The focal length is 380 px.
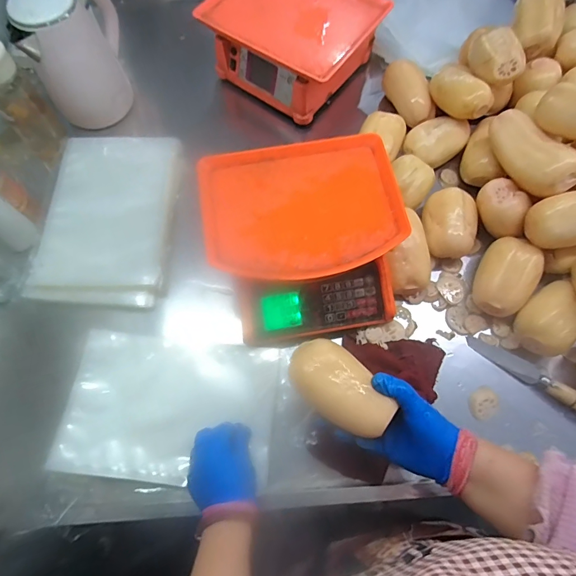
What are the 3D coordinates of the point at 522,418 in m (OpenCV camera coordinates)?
(0.340, 0.190, 0.553)

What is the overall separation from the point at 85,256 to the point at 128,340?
181 mm

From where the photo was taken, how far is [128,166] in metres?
0.730

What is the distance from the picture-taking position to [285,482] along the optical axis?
20.70 inches

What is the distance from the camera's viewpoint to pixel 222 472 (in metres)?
0.483

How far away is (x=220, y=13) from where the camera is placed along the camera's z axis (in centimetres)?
69.3

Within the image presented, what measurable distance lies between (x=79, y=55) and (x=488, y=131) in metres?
0.699

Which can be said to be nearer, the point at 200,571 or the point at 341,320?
the point at 200,571

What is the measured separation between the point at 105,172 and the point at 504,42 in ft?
2.354

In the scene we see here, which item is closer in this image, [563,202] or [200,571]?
[200,571]

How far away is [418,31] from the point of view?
2.628 feet

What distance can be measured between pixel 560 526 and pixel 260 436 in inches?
13.58

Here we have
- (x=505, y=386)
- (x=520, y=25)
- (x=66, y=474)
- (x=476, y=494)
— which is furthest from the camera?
(x=520, y=25)

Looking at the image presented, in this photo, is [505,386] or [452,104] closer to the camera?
[505,386]

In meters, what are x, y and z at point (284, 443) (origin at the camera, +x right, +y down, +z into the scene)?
(-0.005, 0.223, 0.547)

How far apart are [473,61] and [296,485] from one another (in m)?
0.749

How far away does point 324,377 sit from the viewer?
43.5cm

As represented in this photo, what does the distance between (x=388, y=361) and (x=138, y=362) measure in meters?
0.379

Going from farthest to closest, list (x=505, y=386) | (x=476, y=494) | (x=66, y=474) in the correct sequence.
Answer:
(x=505, y=386)
(x=66, y=474)
(x=476, y=494)

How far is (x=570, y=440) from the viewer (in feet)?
1.787

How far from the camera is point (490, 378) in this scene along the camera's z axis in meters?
0.576

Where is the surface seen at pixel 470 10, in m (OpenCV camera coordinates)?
(0.384, -0.584, 0.803)

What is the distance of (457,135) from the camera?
67.4 cm
